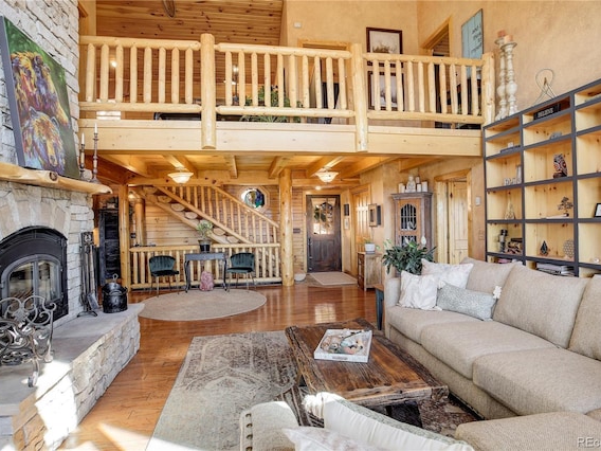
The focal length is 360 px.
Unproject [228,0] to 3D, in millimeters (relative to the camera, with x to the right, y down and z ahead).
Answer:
(-1163, -3608, 5725)

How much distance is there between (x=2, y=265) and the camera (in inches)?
96.0

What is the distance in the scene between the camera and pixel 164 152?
385 centimetres

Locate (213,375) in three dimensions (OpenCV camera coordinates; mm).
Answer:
(-748, 1283, 3059)

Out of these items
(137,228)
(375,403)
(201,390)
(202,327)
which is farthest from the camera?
(137,228)

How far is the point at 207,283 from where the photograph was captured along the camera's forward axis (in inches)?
271

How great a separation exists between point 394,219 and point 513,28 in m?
3.29

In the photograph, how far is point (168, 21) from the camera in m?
6.23

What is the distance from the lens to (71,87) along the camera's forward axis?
11.2 ft

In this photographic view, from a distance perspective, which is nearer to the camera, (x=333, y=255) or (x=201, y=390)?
(x=201, y=390)

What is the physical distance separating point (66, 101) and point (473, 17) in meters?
4.99

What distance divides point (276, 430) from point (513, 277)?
8.15ft

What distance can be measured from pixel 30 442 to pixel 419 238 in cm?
543

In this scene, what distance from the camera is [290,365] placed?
322 centimetres

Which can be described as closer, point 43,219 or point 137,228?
point 43,219

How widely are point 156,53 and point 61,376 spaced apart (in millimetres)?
6066

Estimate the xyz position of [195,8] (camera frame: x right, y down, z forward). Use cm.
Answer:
(-174, -357, 590)

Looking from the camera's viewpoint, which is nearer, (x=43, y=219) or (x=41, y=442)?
(x=41, y=442)

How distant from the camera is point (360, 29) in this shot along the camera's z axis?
6014mm

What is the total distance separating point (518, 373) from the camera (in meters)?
1.92

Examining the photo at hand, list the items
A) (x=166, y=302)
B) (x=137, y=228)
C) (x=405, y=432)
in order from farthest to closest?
(x=137, y=228), (x=166, y=302), (x=405, y=432)

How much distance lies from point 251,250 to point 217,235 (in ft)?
3.04

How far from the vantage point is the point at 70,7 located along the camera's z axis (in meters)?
3.44
